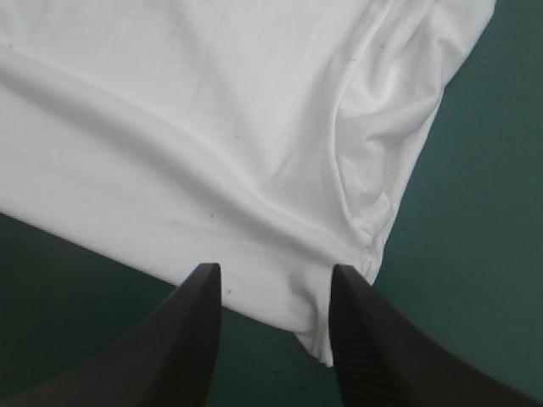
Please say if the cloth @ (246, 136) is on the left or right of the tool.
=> For the cloth @ (246, 136), it's left.
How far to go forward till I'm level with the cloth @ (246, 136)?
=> Looks like 0.188 m.
